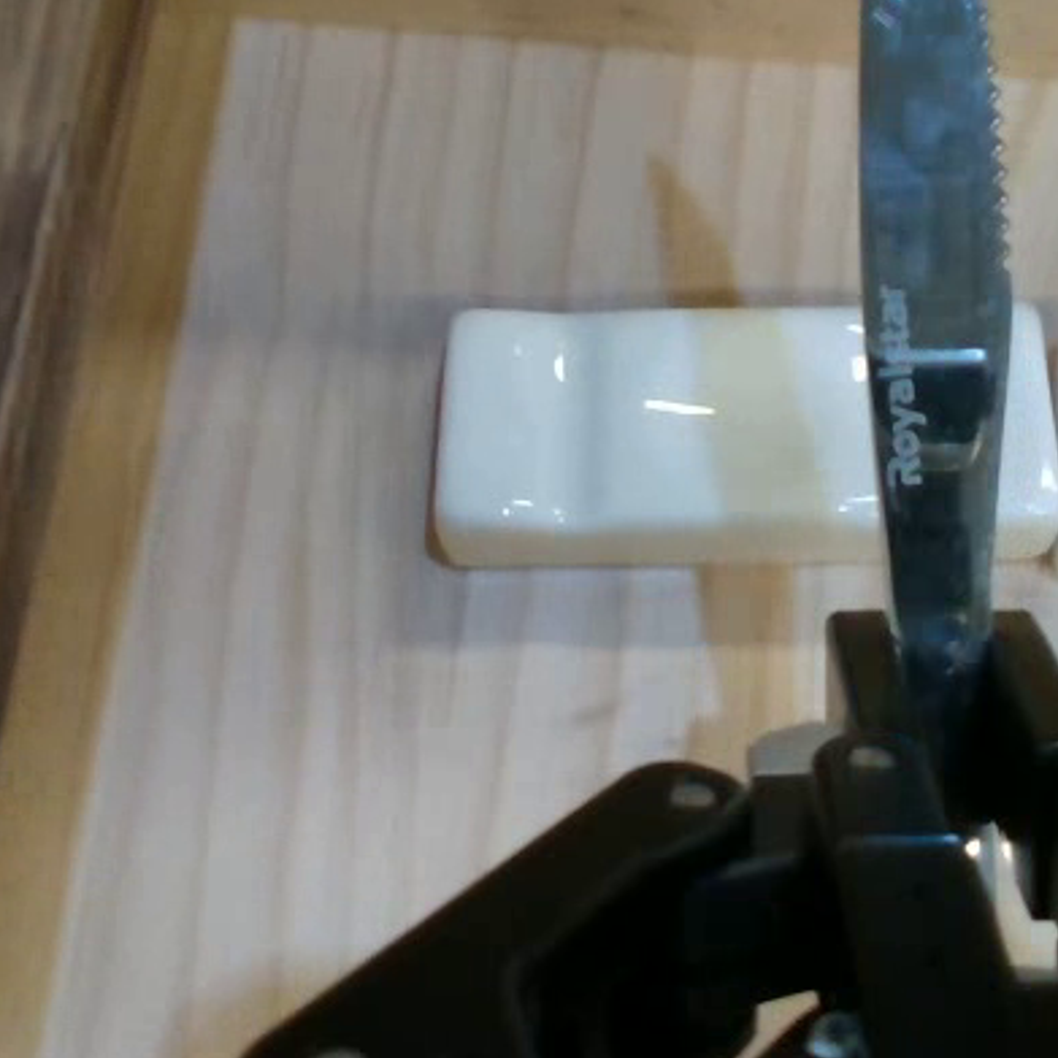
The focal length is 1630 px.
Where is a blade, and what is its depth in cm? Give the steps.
Location: (932, 207)
Edges: (861, 277), (1007, 270)
Size in the image = √((1007 − 861)² + (277 − 270)²) = 146 px
True size ≈ 1.4 cm
Depth = focal length × true size ÷ size in the image = 1630 × 1.4 ÷ 146 = 15.6 cm
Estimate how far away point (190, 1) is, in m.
0.325
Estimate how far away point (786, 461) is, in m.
0.276
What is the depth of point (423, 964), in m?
0.109
